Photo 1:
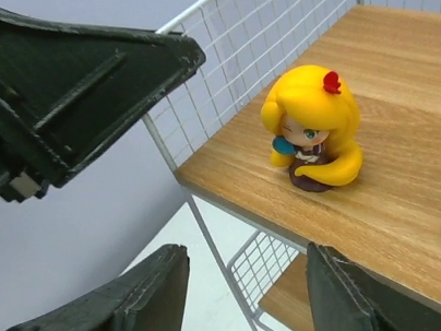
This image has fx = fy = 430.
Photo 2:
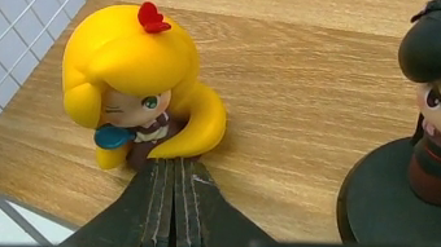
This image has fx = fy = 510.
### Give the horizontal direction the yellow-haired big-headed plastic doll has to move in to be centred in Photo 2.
right

